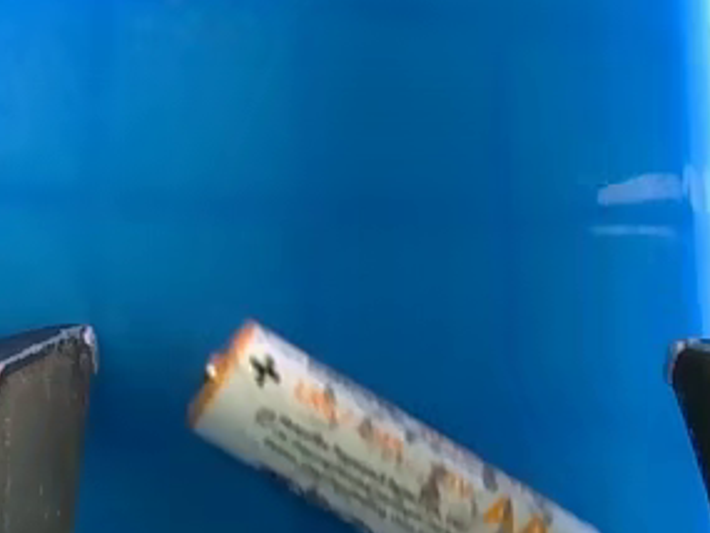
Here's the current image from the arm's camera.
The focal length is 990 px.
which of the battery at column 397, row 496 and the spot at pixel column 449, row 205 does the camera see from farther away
Of the battery at column 397, row 496 and the spot at pixel column 449, row 205, the one sitting further away is the spot at pixel column 449, row 205.
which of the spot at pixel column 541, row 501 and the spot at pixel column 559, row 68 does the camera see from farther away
Of the spot at pixel column 541, row 501 and the spot at pixel column 559, row 68, the one sitting further away is the spot at pixel column 559, row 68.
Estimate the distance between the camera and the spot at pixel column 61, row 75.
The image puts the spot at pixel column 61, row 75 at a depth of 11.8 cm.
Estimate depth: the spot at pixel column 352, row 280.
In this image, the depth of the spot at pixel column 352, row 280 is roughly 12.2 cm.
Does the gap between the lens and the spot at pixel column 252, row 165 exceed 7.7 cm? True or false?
true
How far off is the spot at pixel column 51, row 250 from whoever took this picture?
The distance between the camera and the spot at pixel column 51, row 250 comes out to 11.4 cm.
